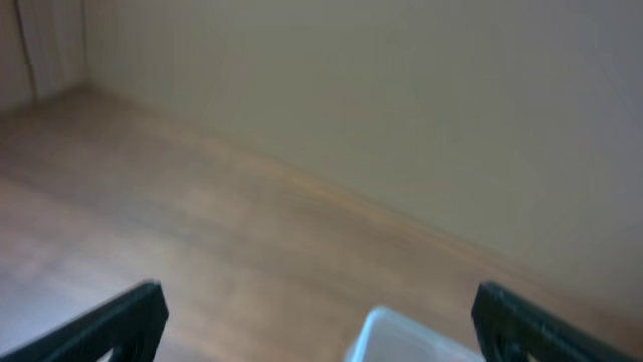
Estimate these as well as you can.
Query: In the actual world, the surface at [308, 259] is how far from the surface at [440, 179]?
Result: 29.6 cm
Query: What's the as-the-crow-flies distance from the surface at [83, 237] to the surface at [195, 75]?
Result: 33.7 cm
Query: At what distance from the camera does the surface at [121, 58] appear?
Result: 62.4 cm
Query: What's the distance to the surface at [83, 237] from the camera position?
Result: 42.5 cm
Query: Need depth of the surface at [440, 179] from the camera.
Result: 62.1 cm
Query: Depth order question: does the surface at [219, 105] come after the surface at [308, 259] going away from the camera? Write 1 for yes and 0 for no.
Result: 1
